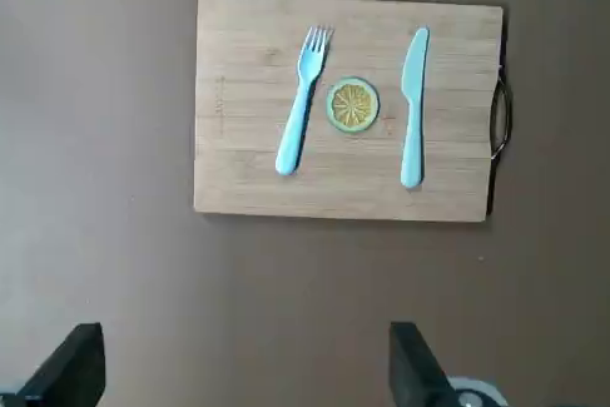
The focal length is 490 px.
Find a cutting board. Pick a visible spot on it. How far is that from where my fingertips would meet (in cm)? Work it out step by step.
Where the fingertips would meet: pixel (250, 327), depth: about 15.6 cm
Cutting board: pixel (252, 36), depth: about 53.6 cm
Ahead = object depth - fingertip depth = 53.6 - 15.6 = 38.0 cm
Right of the fingertips: about -1.9 cm
Down from the fingertips: about -18.8 cm
Total distance = sqrt(ahead^2 + right^2 + down^2) = sqrt(38.0^2 + (-1.9)^2 + (-18.8)^2) = 42.4 cm
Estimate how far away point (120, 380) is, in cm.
59.0
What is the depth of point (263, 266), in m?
0.57
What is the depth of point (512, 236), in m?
0.56
